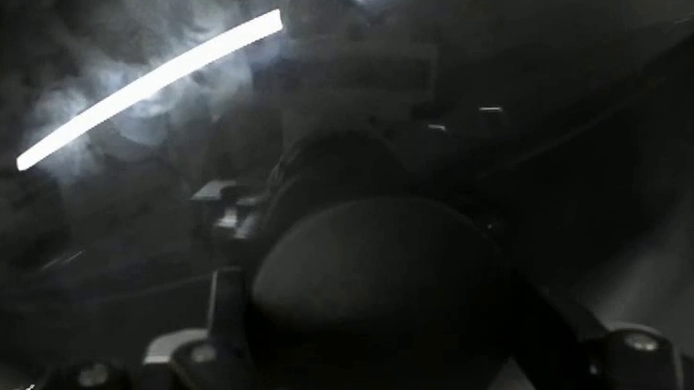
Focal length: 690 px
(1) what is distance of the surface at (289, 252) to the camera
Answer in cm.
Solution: 14.9
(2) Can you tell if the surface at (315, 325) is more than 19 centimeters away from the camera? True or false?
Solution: false
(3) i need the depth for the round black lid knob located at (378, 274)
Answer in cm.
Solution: 15.0
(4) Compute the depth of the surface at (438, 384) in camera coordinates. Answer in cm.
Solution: 15.4
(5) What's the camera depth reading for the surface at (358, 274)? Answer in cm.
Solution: 15.0
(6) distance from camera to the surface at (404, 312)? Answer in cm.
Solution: 15.1
